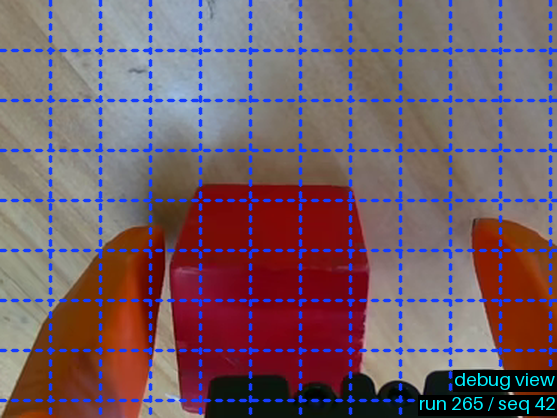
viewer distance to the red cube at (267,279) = 4.3 in
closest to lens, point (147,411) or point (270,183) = point (270,183)
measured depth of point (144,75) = 5.3 in
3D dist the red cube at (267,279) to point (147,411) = 3.9 in
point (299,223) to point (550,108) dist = 2.7 in
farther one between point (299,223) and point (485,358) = point (485,358)
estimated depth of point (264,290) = 4.3 in
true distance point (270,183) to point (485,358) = 3.4 in
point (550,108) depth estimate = 5.4 in
